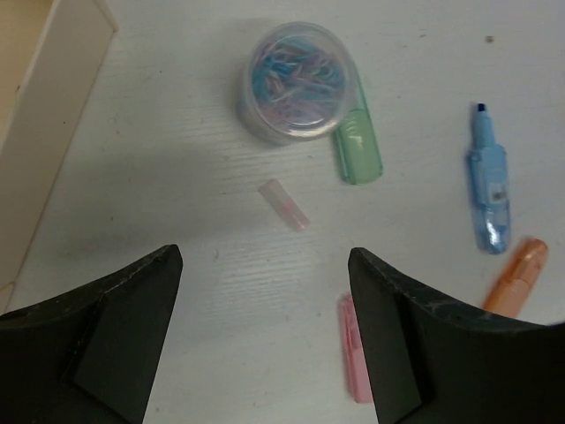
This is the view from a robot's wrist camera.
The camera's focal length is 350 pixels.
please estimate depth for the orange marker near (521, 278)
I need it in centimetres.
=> roughly 27.7 cm
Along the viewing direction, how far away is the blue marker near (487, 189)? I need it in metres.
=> roughly 0.257 m
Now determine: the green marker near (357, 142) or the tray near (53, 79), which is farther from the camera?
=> the green marker
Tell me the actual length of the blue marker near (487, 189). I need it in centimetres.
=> roughly 11.7 cm
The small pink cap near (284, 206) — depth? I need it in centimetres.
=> roughly 23.8 cm
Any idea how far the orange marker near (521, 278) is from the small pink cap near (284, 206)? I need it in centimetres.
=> roughly 20.4 cm
